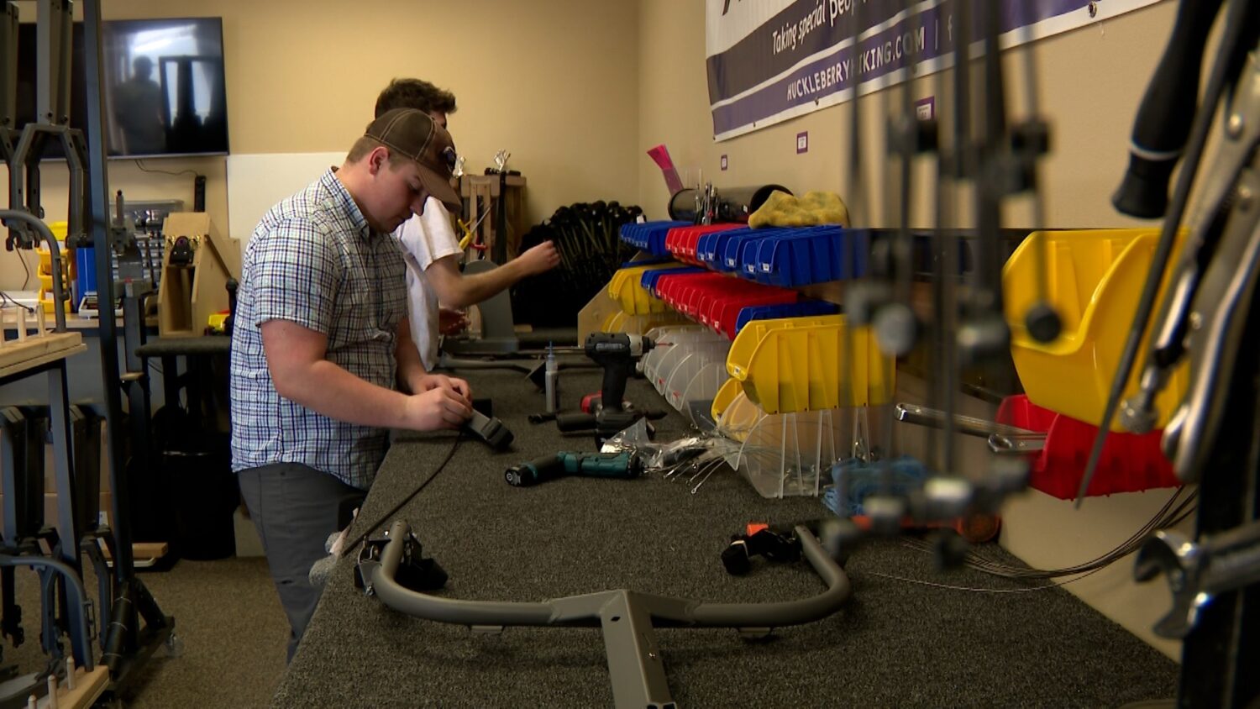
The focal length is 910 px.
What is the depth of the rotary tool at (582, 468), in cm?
166.9
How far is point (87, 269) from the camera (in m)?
4.02
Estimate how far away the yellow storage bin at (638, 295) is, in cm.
271.6
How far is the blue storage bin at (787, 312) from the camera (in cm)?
157.7
